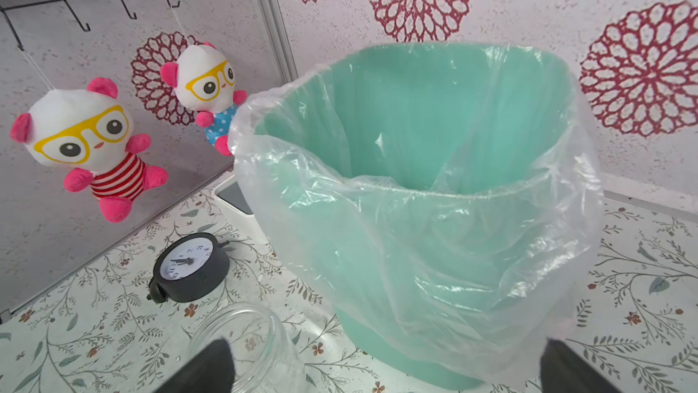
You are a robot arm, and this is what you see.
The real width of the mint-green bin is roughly 191mm.
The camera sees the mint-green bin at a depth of 392mm.
